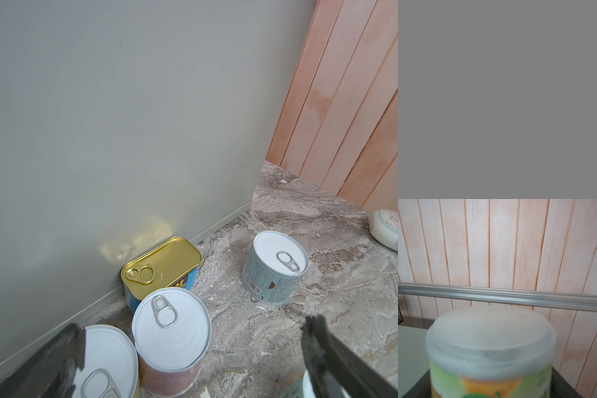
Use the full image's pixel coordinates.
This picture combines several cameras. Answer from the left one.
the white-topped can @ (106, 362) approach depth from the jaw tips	5 cm.
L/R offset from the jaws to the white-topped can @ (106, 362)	Left 7 cm.
